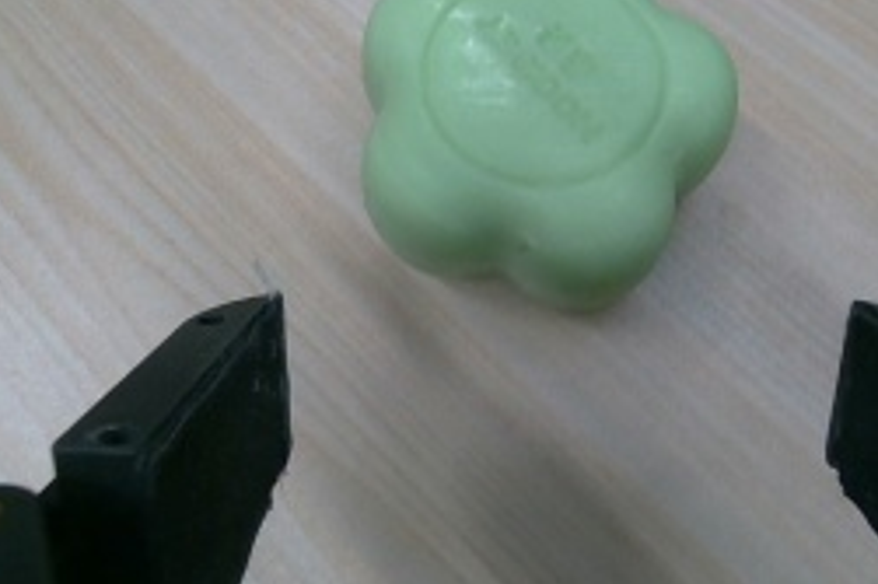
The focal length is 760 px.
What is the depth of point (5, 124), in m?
0.16
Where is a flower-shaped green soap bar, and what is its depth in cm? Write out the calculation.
Pixel: (554, 92)
Edge pixels: (365, 62), (717, 157)
Size in pixels = √((717 − 365)² + (157 − 62)²) = 365 px
Physical size ≈ 6.1 cm
Depth = focal length × physical size ÷ size in pixels = 760 × 6.1 ÷ 365 = 12.7 cm
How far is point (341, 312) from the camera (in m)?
0.15
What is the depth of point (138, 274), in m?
0.15
